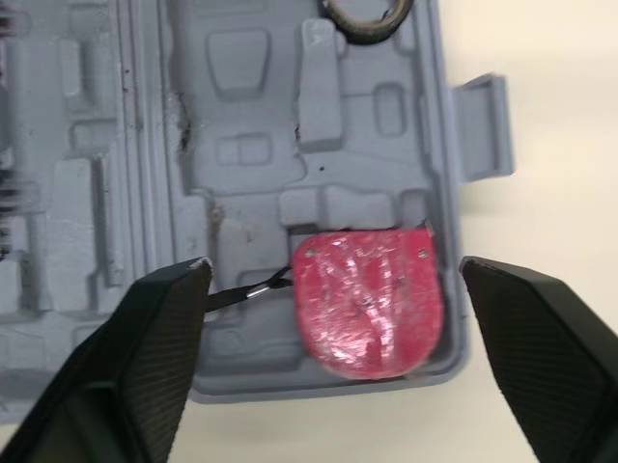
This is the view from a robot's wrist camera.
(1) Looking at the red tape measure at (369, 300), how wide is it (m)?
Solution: Just about 0.056 m.
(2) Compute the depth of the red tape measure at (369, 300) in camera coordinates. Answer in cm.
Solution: I'd say 14.2 cm.
